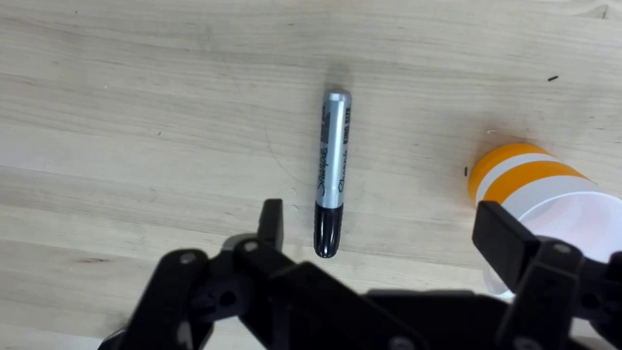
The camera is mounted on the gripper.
The marker is at a depth of 26.5 cm.
The real-world width of the marker is close to 2.0 cm.
In the real scene, the mug cup near column 525, row 177 and the marker near column 335, row 160 are separated by 12.5 cm, point to point.
